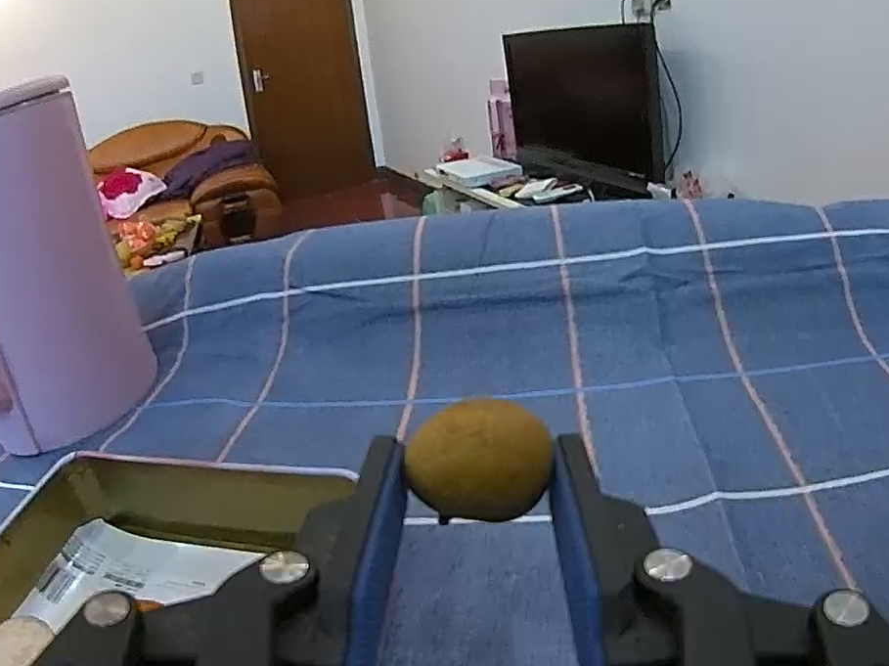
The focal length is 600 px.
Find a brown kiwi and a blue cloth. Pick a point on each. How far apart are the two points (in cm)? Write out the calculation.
Brown kiwi: pixel (479, 460), depth ≈ 10.7 cm
Blue cloth: pixel (591, 318), depth ≈ 34.0 cm
Gap in the image plane ≈ 6.8 cm
Depth gap = 34.0 − 10.7 = 23.3 cm
Distance = √(gap in the image plane² + depth gap²) = √(6.8² + 23.3²) = 24.3 cm
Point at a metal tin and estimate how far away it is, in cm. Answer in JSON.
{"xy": [101, 494], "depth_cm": 22.0}
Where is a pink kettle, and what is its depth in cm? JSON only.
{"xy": [13, 269], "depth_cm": 26.4}
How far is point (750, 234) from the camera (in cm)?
34.4
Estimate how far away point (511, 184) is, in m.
2.033
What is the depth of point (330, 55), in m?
3.978
